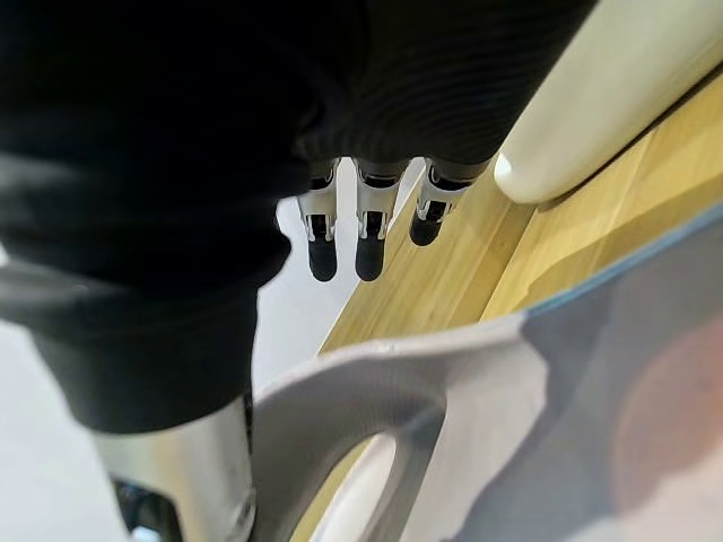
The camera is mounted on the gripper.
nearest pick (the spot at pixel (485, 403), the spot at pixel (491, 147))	the spot at pixel (491, 147)
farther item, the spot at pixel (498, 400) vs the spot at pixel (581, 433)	the spot at pixel (498, 400)
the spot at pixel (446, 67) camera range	0.05 meters
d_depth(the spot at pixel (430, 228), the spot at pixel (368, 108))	0.09 meters
